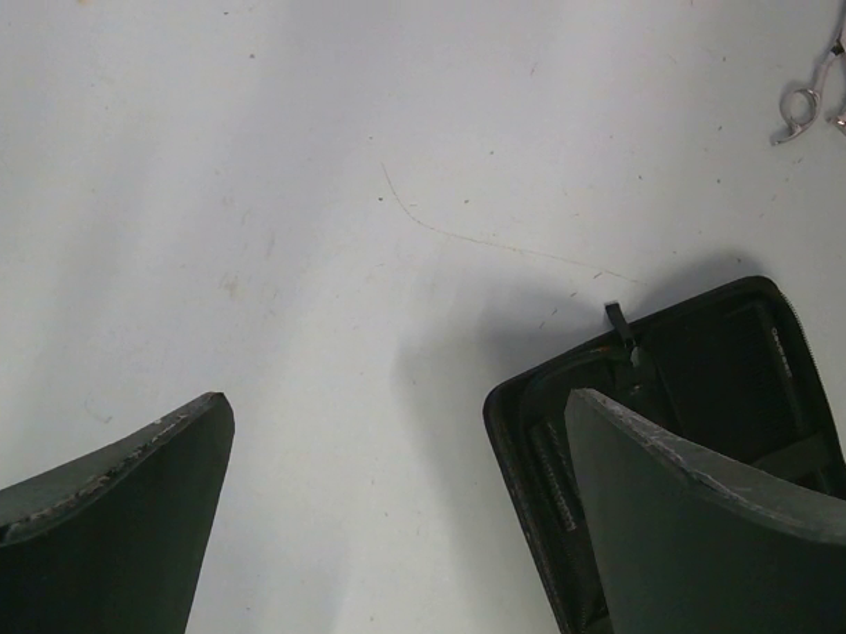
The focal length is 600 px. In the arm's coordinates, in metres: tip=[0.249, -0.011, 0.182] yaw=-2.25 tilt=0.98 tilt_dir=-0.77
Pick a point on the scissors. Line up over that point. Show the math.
Scissors: pixel (845, 44)
Going straight down, the gripper lands at: (358, 400)
Gap right in the image ≈ 0.311 m
Gap up in the image ≈ 0.226 m
Image right, in the arm's axes = (cos(yaw), sin(yaw)) = (cos(-2.25), sin(-2.25)) = (-0.628, -0.778)
Image up, in the arm's axes = (-sin(yaw), cos(yaw)) = (0.778, -0.628)
Move = gap right × image right + gap up × image up = 0.311 × (-0.628, -0.778) + 0.226 × (0.778, -0.628) = (-0.019, -0.384) m
New position = tip + move = (0.249, -0.011) + (-0.019, -0.384) = (0.230, -0.395) m
Distance to move = √((-0.019)² + (-0.384)²) = 0.384 m
Lined up to begin with (within 0.02 m)? 0.384 ≥ 0.02, so no
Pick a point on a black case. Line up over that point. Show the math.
Black case: pixel (707, 366)
Going straight down, the gripper lands at: (358, 400)
Gap right in the image ≈ 0.200 m
Gap up in the image ≈ 0.019 m
Image right, in the arm's axes = (cos(yaw), sin(yaw)) = (cos(-2.25), sin(-2.25)) = (-0.628, -0.778)
Image up, in the arm's axes = (-sin(yaw), cos(yaw)) = (0.778, -0.628)
Move = gap right × image right + gap up × image up = 0.200 × (-0.628, -0.778) + 0.019 × (0.778, -0.628) = (-0.111, -0.168) m
New position = tip + move = (0.249, -0.011) + (-0.111, -0.168) = (0.138, -0.179) m
Distance to move = √((-0.111)² + (-0.168)²) = 0.201 m
Lined up to begin with (within 0.02 m)? 0.201 ≥ 0.02, so no
